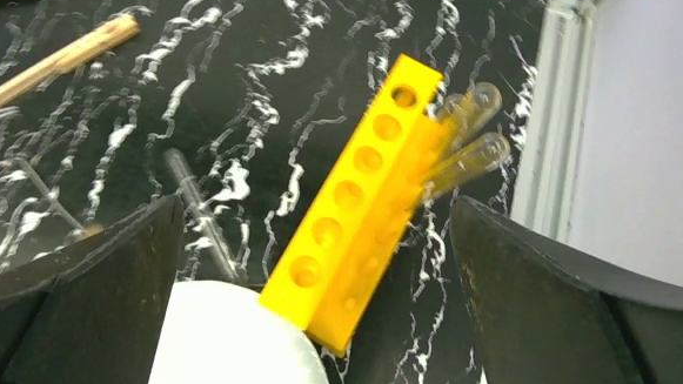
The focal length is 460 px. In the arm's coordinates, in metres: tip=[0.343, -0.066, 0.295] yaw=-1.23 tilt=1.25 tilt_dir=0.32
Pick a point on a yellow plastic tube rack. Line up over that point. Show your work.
Yellow plastic tube rack: pixel (320, 288)
Where the gripper would land: (303, 273)
Offset right in the picture ~ 0.011 m
Offset up in the picture ~ -0.010 m
Picture right, in the arm's axes = (cos(yaw), sin(yaw)) = (cos(-1.23), sin(-1.23)) = (0.334, -0.942)
Picture up, in the arm's axes = (-sin(yaw), cos(yaw)) = (0.942, 0.334)
Move = offset right * picture right + offset up * picture up = 0.011 * (0.334, -0.942) + (-0.010) * (0.942, 0.334) = (-0.006, -0.014) m
New position = tip + move = (0.343, -0.066) + (-0.006, -0.014) = (0.337, -0.080) m
Length of the move = sqrt((-0.006)**2 + (-0.014)**2) = 0.015 m
Lined up already (within 0.02 m)? 0.015 < 0.02, so yes
